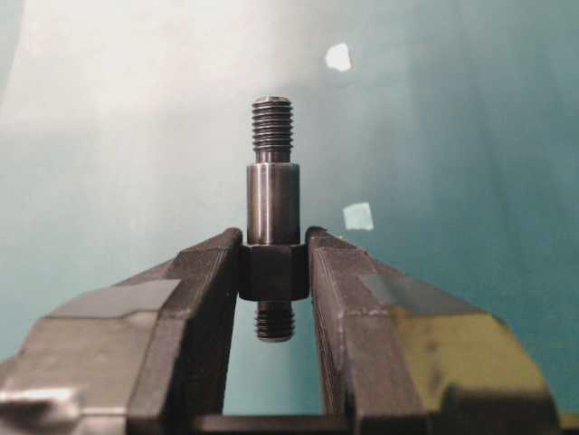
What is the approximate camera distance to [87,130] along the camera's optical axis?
26.8 centimetres

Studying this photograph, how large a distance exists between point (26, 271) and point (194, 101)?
102mm

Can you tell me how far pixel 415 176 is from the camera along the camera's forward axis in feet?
0.737

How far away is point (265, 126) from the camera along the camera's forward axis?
0.508 feet

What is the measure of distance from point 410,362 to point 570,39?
0.664 ft

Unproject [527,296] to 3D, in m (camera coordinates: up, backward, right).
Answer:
(-0.024, -0.204, 0.084)

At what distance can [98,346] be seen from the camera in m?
0.069

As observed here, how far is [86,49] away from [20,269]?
0.360 feet

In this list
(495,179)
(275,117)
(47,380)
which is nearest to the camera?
(47,380)

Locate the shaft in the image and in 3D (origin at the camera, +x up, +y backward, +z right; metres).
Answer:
[272, 190], at (0.009, -0.153, -0.003)

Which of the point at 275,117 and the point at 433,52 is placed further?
the point at 433,52

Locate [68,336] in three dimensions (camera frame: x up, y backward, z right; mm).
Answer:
(-13, -71, -26)

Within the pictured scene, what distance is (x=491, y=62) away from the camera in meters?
0.231

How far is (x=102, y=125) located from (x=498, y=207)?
6.83 inches

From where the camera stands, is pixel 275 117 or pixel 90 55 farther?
pixel 90 55

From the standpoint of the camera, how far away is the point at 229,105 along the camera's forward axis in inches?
9.99

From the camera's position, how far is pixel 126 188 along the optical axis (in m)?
0.253

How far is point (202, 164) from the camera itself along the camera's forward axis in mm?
248
